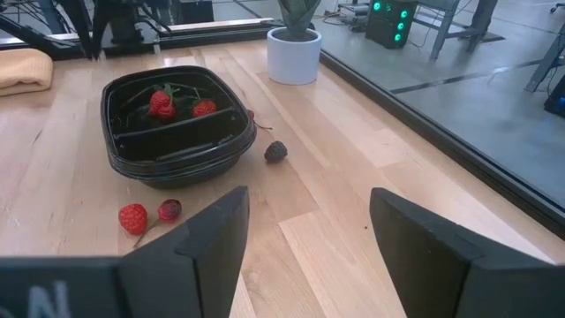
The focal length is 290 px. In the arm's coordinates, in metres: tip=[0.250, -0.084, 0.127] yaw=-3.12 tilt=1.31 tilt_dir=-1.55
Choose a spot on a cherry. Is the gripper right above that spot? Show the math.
Cherry: pixel (169, 210)
Where the gripper would land: below the picture
Offset right in the picture ≈ -0.113 m
Offset up in the picture ≈ 0.109 m
Picture right, in the arm's axes = (cos(yaw), sin(yaw)) = (cos(-3.12), sin(-3.12)) = (-1.000, -0.022)
Picture up, in the arm's axes = (-sin(yaw), cos(yaw)) = (0.022, -1.000)
Move = offset right × picture right + offset up × picture up = -0.113 × (-1.000, -0.022) + 0.109 × (0.022, -1.000) = (0.115, -0.107) m
New position = tip + move = (0.250, -0.084) + (0.115, -0.107) = (0.365, -0.191) m
Distance to move = √(0.115² + (-0.107)²) = 0.157 m
Lined up (within 0.02 m)? 0.157 ≥ 0.02, so no
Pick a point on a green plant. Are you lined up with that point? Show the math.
Green plant: pixel (294, 53)
Where the gripper would land: below the picture
Offset right in the picture ≈ 0.011 m
Offset up in the picture ≈ 0.414 m
Picture right, in the arm's axes = (cos(yaw), sin(yaw)) = (cos(-3.12), sin(-3.12)) = (-1.000, -0.022)
Picture up, in the arm's axes = (-sin(yaw), cos(yaw)) = (0.022, -1.000)
Move = offset right × picture right + offset up × picture up = 0.011 × (-1.000, -0.022) + 0.414 × (0.022, -1.000) = (-0.002, -0.414) m
New position = tip + move = (0.250, -0.084) + (-0.002, -0.414) = (0.248, -0.498) m
Distance to move = √((-0.002)² + (-0.414)²) = 0.414 m
Lined up (within 0.02 m)? 0.414 ≥ 0.02, so no
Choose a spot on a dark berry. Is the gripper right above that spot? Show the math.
Dark berry: pixel (275, 151)
Where the gripper would land: below the picture
Offset right in the picture ≈ -0.016 m
Offset up in the picture ≈ 0.202 m
Picture right, in the arm's axes = (cos(yaw), sin(yaw)) = (cos(-3.12), sin(-3.12)) = (-1.000, -0.022)
Picture up, in the arm's axes = (-sin(yaw), cos(yaw)) = (0.022, -1.000)
Move = offset right × picture right + offset up × picture up = -0.016 × (-1.000, -0.022) + 0.202 × (0.022, -1.000) = (0.020, -0.202) m
New position = tip + move = (0.250, -0.084) + (0.020, -0.202) = (0.270, -0.286) m
Distance to move = √(0.020² + (-0.202)²) = 0.203 m
Lined up (within 0.02 m)? 0.203 ≥ 0.02, so no
